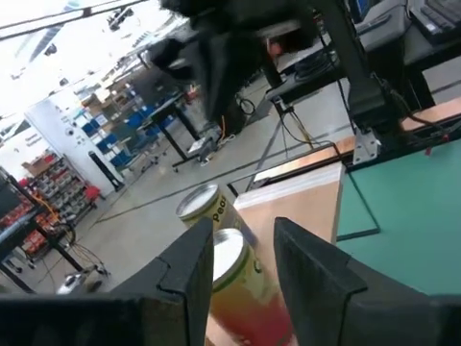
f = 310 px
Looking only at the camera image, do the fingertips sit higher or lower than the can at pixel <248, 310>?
Higher.
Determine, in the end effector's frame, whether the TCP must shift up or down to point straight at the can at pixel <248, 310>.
Down.
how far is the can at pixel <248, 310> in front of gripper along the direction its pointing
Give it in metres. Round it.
0.10 metres.
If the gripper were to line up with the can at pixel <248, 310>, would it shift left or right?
Right.
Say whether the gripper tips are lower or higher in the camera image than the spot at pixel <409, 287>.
Higher.
